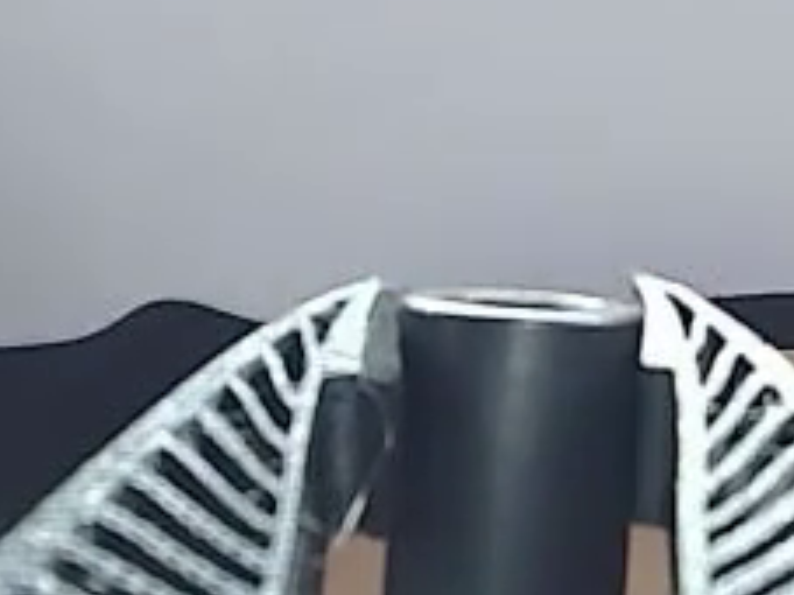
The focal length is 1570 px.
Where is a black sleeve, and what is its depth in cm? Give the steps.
Position in the image: (508, 540)
Endpoints: (387, 550), (624, 567)
Size in pixels = sqrt((624 - 387)^2 + (567 - 550)^2) = 238 px
True size: about 1.9 cm
Depth = focal length * true size / size in pixels = 1570 * 1.9 / 238 = 12.5 cm
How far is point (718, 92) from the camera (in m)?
0.51
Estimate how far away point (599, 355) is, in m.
0.12
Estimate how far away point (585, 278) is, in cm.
55.0
